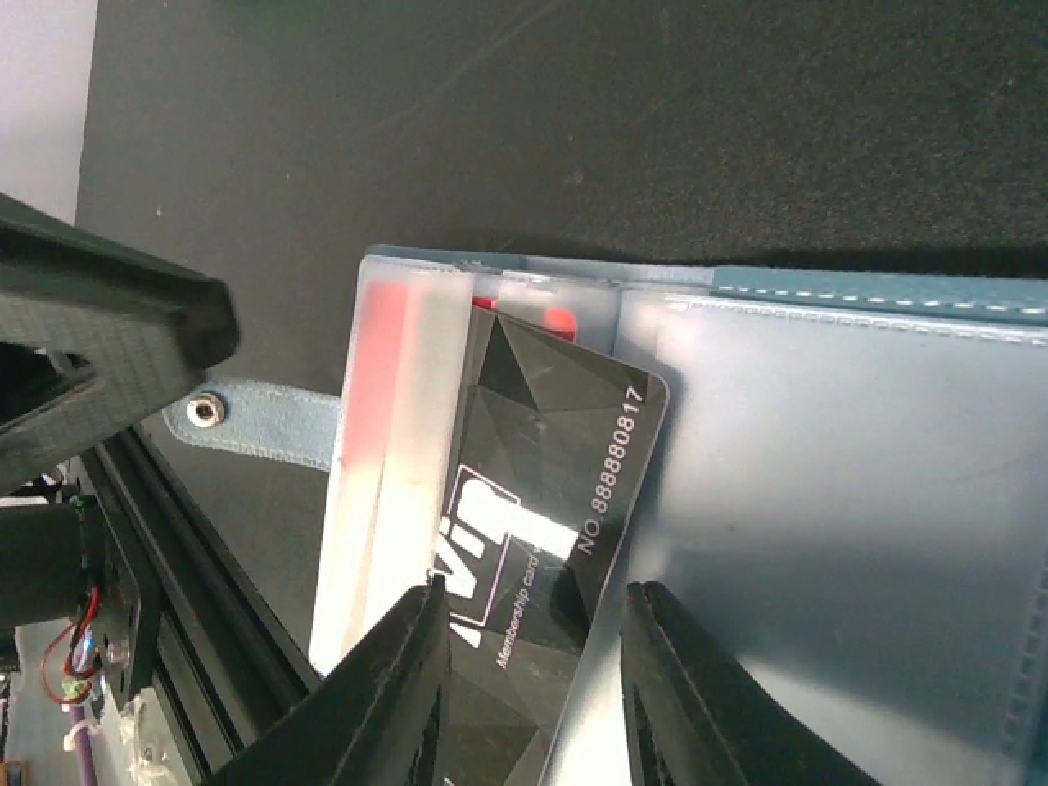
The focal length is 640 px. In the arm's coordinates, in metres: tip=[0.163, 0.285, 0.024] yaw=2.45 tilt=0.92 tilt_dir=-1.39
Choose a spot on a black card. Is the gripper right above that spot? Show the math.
Black card: at (559, 421)
Spot straight below the gripper: (571, 608)
Offset right in the image: about 0.000 m
Offset up in the image: about 0.030 m
Image right, in the arm's axes = (cos(yaw), sin(yaw)) = (cos(2.45), sin(2.45)) = (-0.770, 0.638)
Image up, in the arm's axes = (-sin(yaw), cos(yaw)) = (-0.638, -0.770)
Move = offset right * image right + offset up * image up = 0.000 * (-0.770, 0.638) + 0.030 * (-0.638, -0.770) = (-0.019, -0.023) m
Goal = tip + move = (0.163, 0.285) + (-0.019, -0.023) = (0.144, 0.262) m
Length of the move = sqrt((-0.019)^2 + (-0.023)^2) = 0.030 m
Lined up (within 0.02 m)? 0.030 >= 0.02, so no
